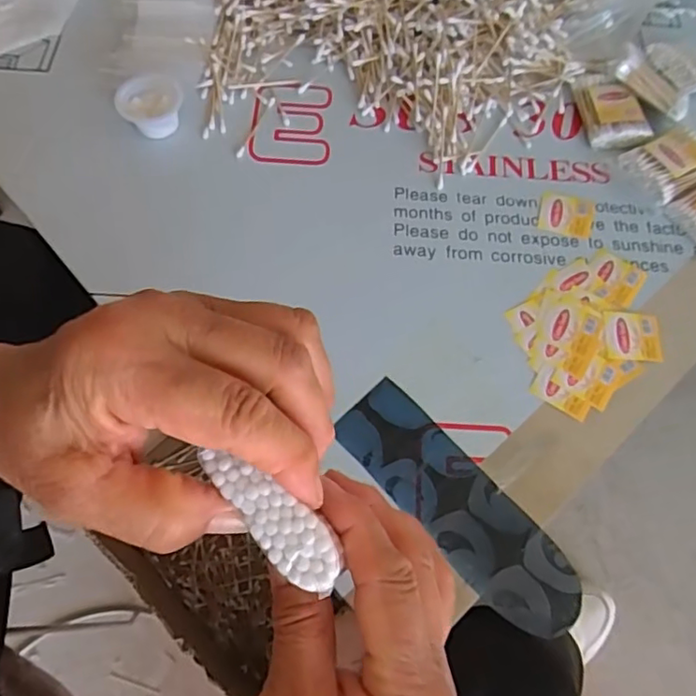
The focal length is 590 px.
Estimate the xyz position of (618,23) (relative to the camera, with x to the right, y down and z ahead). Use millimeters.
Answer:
(250, -299, 543)

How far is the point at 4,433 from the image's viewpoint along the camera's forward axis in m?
0.18

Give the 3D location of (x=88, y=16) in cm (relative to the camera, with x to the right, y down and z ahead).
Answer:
(-24.4, -31.1, 55.2)

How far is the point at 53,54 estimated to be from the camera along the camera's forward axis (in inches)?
21.50

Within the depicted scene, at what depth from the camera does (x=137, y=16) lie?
1.788ft

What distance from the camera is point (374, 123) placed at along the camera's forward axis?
1.727 feet

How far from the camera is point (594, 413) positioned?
1.392 feet

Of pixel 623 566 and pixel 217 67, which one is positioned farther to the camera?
pixel 623 566

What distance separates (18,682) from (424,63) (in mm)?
554

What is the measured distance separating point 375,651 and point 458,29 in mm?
517

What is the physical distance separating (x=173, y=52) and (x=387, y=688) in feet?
1.76

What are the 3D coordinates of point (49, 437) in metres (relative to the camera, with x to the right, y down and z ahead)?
(-0.088, 0.026, 0.173)

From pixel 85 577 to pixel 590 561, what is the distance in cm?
69.5

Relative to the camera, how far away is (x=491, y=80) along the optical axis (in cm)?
52.5

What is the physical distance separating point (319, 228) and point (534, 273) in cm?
17.8

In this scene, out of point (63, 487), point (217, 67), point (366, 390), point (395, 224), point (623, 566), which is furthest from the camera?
point (623, 566)

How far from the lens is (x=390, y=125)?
1.718ft

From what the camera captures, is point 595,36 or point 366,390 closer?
point 366,390

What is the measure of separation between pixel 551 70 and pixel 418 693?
0.53 metres

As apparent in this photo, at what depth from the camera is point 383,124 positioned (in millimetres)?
524

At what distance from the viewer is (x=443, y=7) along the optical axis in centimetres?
53.1

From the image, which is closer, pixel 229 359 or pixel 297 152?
pixel 229 359

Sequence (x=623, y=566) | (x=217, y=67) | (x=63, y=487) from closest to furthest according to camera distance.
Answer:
(x=63, y=487)
(x=217, y=67)
(x=623, y=566)
